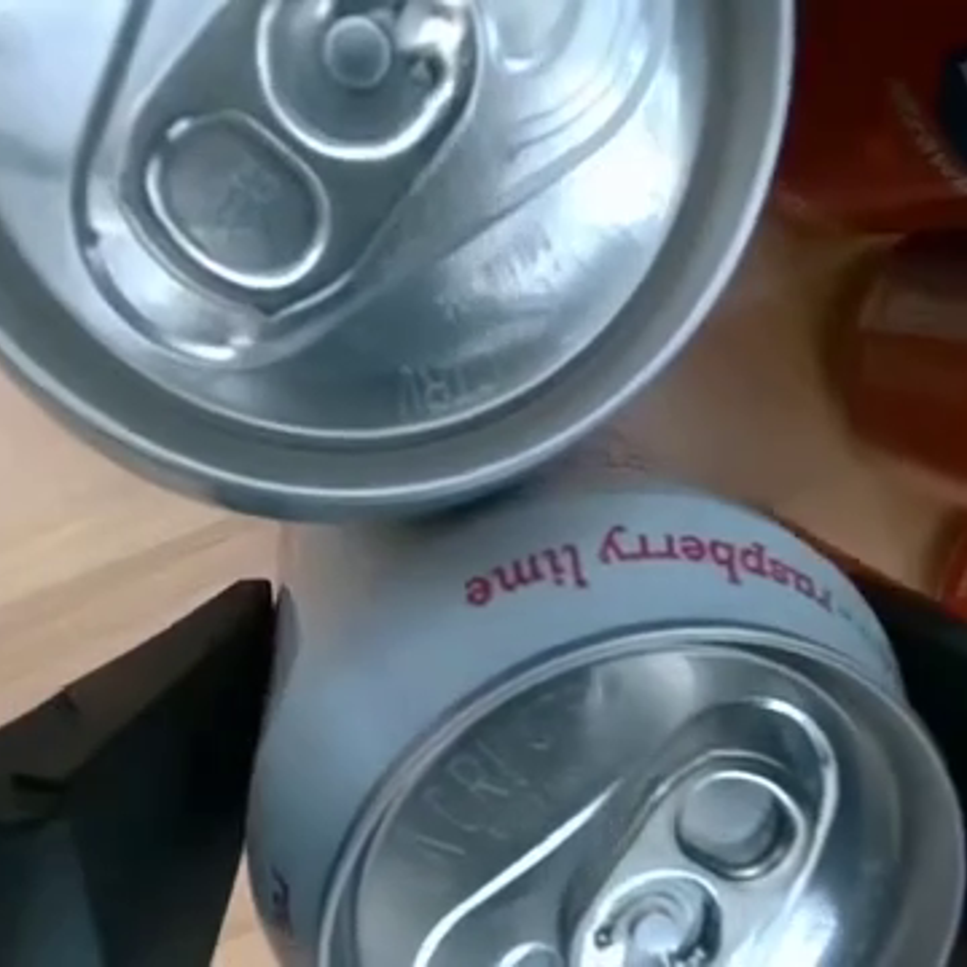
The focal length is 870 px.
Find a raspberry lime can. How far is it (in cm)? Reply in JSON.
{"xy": [608, 753], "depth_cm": 7.0}
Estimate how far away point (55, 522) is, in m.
0.17
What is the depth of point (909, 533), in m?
0.20
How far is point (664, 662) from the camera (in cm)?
6.8
